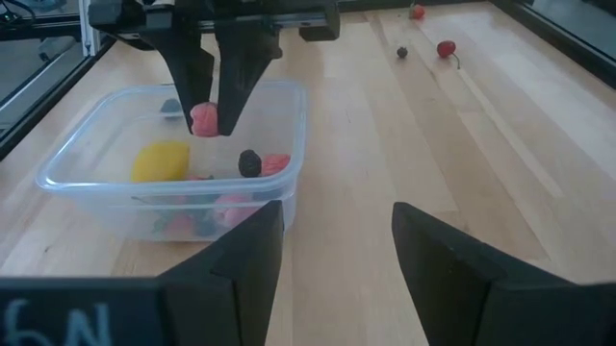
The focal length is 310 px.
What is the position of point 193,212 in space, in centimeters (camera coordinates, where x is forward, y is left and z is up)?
(20.9, 7.7, -2.6)

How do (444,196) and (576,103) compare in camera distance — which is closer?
(444,196)

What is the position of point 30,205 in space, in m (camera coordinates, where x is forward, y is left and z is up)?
(0.290, 0.261, -0.029)

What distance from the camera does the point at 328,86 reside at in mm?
403

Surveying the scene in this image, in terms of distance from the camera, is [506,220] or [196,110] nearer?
[196,110]

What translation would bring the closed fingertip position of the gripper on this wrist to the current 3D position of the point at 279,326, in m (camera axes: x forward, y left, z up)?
(0.090, 0.029, -0.079)

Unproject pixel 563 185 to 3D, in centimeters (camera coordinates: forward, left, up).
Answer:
(26.2, -21.5, -1.0)

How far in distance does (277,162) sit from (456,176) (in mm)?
160

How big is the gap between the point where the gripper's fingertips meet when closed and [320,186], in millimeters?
172

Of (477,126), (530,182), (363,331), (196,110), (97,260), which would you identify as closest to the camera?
(363,331)

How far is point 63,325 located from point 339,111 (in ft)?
1.126

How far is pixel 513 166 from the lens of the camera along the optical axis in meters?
0.281

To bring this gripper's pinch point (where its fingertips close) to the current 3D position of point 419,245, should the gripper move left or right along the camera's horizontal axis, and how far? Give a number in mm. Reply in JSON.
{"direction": "right", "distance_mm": 19}

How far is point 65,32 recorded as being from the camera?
559 mm

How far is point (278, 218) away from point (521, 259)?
0.205 m

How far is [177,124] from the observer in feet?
0.961

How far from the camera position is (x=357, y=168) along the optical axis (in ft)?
0.966

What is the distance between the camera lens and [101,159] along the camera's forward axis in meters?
0.249

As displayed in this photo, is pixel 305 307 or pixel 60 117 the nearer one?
pixel 305 307

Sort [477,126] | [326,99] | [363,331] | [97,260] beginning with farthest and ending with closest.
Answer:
1. [326,99]
2. [477,126]
3. [97,260]
4. [363,331]

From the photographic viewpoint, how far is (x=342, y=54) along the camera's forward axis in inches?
18.32

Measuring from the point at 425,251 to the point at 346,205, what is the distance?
18.4 centimetres

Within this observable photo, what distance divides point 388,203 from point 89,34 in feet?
1.811

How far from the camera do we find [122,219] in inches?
8.73

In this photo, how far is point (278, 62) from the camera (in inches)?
18.09

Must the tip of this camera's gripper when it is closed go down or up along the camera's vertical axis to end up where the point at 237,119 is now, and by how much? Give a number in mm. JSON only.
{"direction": "up", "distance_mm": 58}

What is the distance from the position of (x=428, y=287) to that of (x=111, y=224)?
0.230 metres
